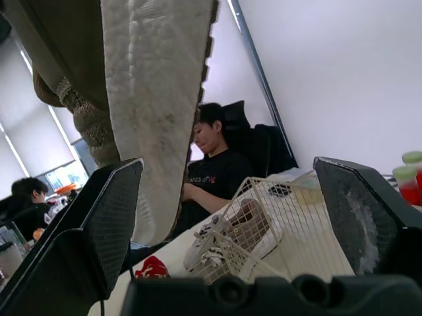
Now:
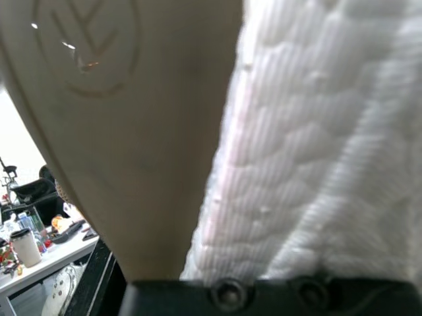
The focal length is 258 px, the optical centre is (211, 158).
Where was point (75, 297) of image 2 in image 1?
on the gripper
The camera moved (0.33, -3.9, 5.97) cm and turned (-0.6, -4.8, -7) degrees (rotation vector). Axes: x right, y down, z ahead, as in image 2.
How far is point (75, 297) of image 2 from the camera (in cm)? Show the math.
Same point in image 1: it moves with the camera, so can't triangulate
Estimated depth ≈ 7.0 cm
